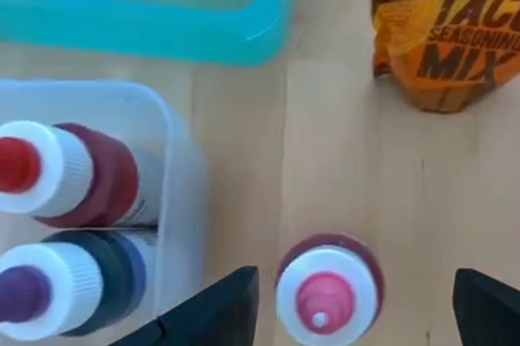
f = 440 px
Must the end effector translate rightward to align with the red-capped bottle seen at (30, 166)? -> No.
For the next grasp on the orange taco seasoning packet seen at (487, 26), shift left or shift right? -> Easy: right.
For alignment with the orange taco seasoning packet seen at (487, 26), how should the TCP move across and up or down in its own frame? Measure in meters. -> It's 0.045 meters to the right and 0.064 meters up.
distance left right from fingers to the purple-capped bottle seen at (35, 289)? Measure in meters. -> That's 0.085 meters to the left.
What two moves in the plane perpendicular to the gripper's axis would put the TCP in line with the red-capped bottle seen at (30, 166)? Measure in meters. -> The sideways and vertical offset from the gripper's axis to the red-capped bottle seen at (30, 166) is 0.089 meters to the left and 0.026 meters up.
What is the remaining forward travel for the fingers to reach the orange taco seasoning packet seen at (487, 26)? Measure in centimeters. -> Roughly 5.5 centimeters ahead of the tips.
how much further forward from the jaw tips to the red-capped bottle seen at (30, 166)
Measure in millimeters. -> 19 millimeters ahead.
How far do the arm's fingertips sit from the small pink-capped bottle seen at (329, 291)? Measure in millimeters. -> About 7 millimeters straight-line.
